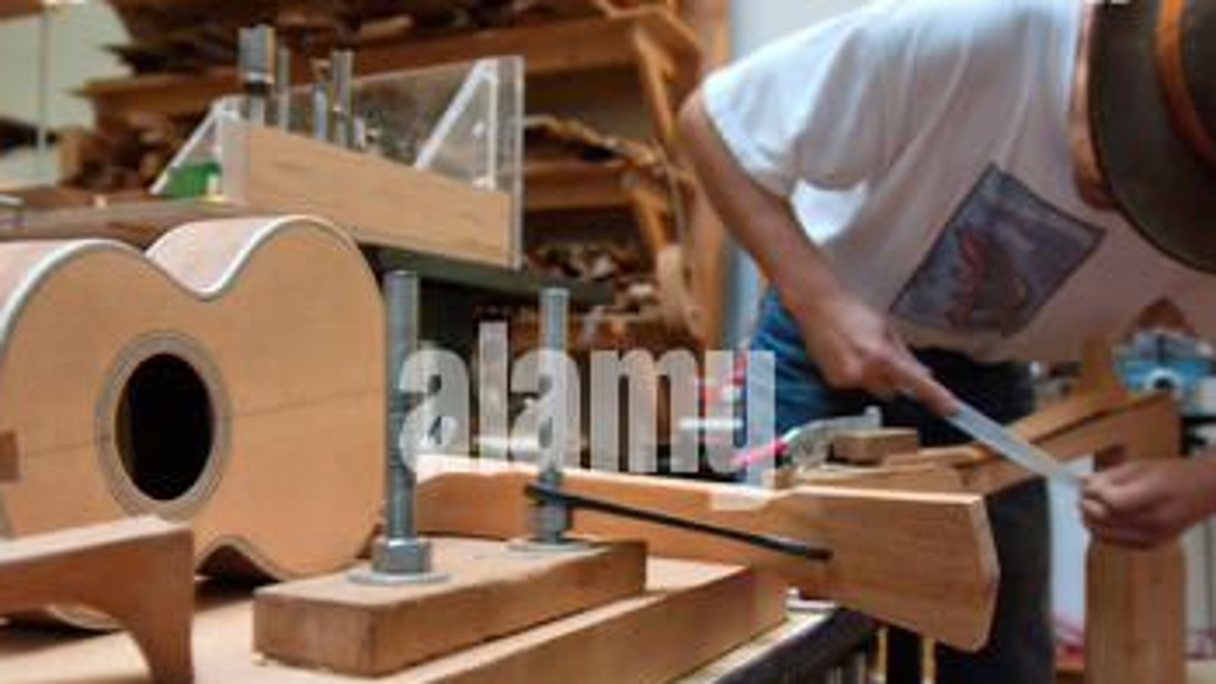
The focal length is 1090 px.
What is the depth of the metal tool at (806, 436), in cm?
88.1
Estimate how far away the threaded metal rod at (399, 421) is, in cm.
55.8
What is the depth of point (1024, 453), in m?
1.248
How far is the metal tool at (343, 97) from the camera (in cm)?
174.7
